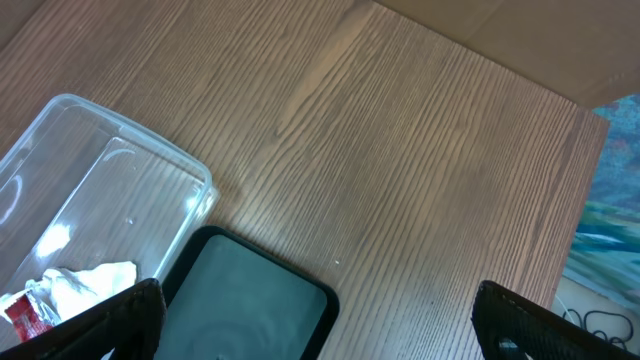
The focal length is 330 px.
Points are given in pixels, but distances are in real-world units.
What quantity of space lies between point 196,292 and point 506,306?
14.91 inches

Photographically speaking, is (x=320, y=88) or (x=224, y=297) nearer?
(x=224, y=297)

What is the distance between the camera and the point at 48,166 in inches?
14.48

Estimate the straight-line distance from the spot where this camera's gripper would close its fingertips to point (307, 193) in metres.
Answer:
0.330

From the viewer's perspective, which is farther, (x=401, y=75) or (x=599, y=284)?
(x=599, y=284)

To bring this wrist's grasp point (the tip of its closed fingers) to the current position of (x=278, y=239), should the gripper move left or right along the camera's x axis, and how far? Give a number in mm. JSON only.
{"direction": "left", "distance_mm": 48}

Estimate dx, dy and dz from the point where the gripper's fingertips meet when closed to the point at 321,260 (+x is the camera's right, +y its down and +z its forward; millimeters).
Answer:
(6, 68, 313)

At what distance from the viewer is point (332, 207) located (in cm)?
42.3

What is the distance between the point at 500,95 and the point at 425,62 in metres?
0.120

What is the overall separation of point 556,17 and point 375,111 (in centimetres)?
23.8

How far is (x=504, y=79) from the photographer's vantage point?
478 millimetres

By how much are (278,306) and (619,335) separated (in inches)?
60.07

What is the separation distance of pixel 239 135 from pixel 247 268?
17.3cm

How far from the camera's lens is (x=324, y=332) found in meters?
0.385

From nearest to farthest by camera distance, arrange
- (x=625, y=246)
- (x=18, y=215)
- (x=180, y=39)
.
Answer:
(x=18, y=215) → (x=180, y=39) → (x=625, y=246)

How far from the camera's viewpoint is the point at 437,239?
1.389 ft

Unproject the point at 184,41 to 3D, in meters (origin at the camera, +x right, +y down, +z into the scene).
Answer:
(-0.188, -0.194, 0.456)

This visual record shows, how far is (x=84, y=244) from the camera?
392 millimetres

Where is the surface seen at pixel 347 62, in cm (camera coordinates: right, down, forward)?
(4.4, -16.7, 46.7)

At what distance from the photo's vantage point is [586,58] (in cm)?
41.0

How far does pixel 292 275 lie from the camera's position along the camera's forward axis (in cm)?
40.0

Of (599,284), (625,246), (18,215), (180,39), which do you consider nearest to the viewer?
(18,215)

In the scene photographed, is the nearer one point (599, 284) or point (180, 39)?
point (180, 39)

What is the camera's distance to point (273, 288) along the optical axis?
1.298ft

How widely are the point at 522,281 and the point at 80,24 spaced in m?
0.696

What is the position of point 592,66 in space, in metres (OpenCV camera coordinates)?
(0.356, -0.145, 0.415)

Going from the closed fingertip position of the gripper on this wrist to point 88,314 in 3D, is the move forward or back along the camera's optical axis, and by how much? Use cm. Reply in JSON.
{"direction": "back", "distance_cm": 2.5}
